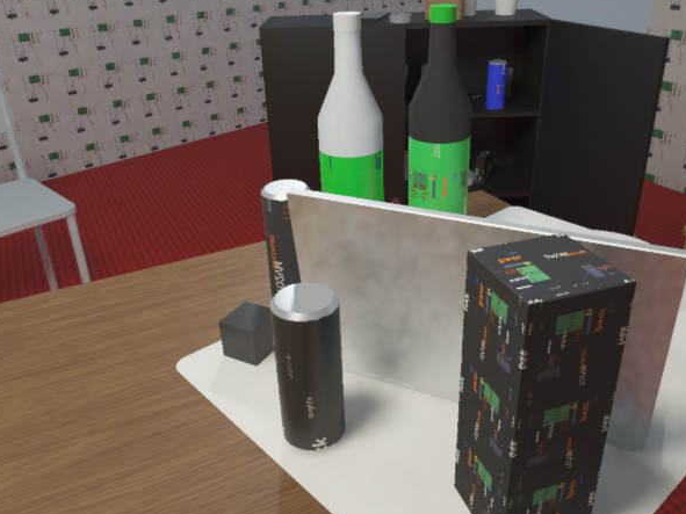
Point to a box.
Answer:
(538, 381)

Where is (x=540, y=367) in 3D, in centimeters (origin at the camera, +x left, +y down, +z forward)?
(-11.2, 6.2, 36.2)

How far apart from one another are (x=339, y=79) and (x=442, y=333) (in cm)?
33.1

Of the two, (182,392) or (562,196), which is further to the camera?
(562,196)

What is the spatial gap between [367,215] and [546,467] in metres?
0.221

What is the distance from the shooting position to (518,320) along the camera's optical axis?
35.2 centimetres

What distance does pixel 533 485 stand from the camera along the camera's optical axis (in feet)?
1.333

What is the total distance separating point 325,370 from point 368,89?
36.5 cm

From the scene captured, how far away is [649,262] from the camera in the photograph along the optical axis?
1.366 ft

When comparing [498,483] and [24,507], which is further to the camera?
[24,507]

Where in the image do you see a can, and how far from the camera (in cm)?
(309,364), 48.5 cm

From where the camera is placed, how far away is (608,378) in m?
0.384

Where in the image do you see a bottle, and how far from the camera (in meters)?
(440, 124), 0.752 meters

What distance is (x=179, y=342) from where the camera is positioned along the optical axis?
67.9 cm

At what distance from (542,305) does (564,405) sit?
0.079 meters

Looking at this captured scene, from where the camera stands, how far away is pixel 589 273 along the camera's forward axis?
36.5 cm

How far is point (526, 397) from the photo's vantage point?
36.9 centimetres

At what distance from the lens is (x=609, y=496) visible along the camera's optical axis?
476mm

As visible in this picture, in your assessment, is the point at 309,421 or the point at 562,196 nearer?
the point at 309,421

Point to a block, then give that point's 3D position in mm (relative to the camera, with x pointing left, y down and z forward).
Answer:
(247, 333), at (92, 74, 620)

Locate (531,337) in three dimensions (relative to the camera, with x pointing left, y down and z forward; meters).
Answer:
(-0.103, 0.044, 0.349)
